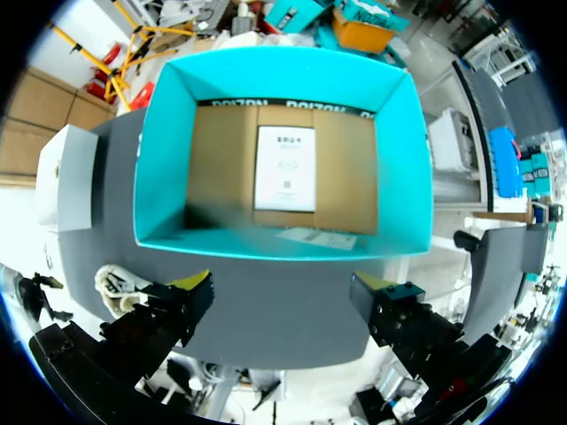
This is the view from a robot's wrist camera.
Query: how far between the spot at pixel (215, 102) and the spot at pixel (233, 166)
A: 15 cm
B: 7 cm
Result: A
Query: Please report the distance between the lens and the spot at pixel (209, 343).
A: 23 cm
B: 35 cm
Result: B
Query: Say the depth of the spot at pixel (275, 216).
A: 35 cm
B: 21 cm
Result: A
